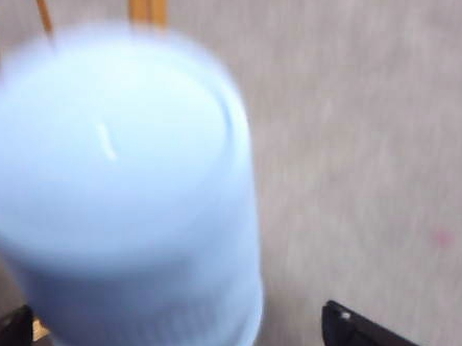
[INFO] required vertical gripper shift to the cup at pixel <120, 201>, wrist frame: Up: 2 inches.
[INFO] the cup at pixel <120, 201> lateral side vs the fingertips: Left.
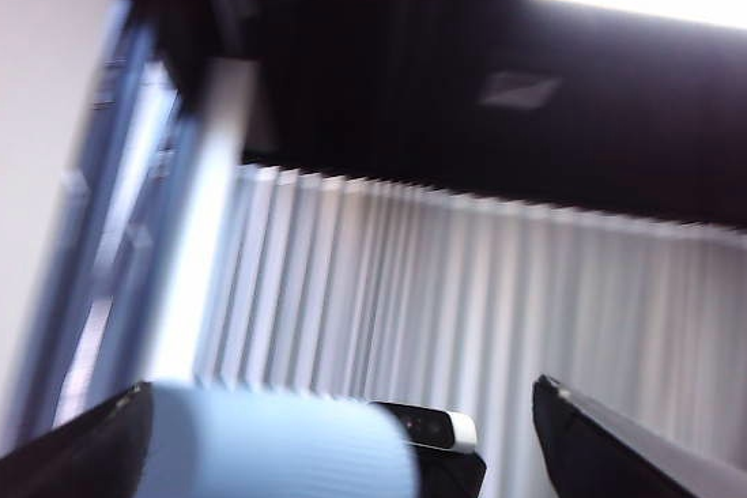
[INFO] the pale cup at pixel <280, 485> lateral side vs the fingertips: Left.
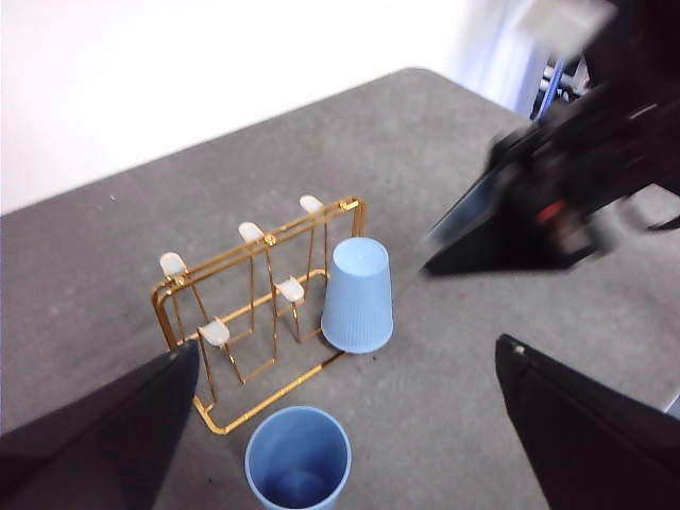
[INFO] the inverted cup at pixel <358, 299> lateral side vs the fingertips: Right.
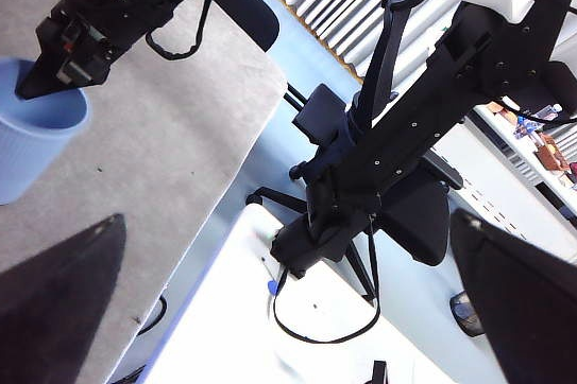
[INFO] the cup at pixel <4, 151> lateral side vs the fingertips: Left.
